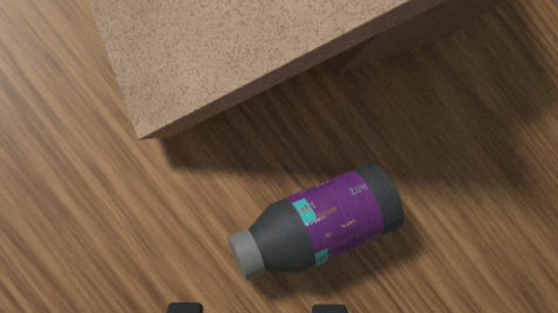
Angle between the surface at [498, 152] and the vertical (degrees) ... 90
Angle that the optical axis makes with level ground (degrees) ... 75
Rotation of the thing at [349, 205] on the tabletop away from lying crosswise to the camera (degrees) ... 23
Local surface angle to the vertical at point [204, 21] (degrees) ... 50
